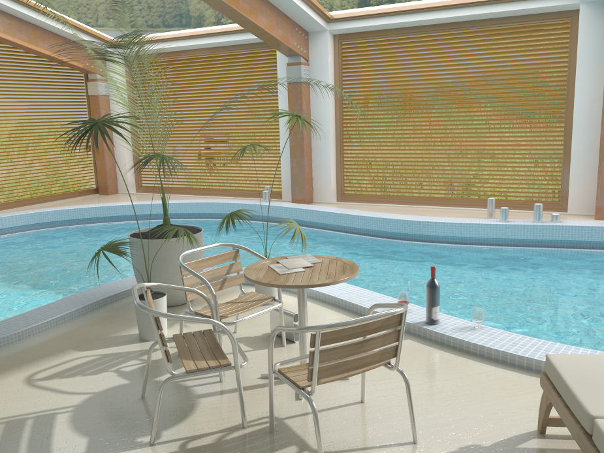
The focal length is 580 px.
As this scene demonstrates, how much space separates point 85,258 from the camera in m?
8.19

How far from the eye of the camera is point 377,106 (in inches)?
411

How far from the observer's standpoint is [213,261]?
162 inches

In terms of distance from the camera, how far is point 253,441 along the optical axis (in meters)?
2.97

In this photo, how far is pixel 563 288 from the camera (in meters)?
6.13

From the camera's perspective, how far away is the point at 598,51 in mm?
8280

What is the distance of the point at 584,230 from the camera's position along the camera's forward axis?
766cm

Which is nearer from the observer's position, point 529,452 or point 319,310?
point 529,452

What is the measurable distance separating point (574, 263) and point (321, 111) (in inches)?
203

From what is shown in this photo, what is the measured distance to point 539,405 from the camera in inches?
128

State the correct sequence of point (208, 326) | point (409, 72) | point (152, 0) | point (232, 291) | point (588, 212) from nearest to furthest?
point (208, 326) < point (232, 291) < point (588, 212) < point (409, 72) < point (152, 0)

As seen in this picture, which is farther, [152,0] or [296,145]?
[152,0]

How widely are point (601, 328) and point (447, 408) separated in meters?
2.50

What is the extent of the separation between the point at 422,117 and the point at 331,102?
164 cm

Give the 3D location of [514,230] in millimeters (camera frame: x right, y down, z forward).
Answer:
(2897, 49, 7925)

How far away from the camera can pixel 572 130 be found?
28.9 feet

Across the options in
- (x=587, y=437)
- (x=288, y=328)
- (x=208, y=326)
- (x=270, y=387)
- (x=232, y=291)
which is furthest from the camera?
(x=232, y=291)

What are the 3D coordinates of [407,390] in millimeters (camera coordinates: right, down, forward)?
(528, 825, 2905)

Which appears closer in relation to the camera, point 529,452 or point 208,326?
point 529,452

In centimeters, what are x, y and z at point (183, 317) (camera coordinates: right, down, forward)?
(-59, 45, 288)

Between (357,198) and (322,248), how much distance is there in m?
2.61

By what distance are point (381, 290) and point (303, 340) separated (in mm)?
2832

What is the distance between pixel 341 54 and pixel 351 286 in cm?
622
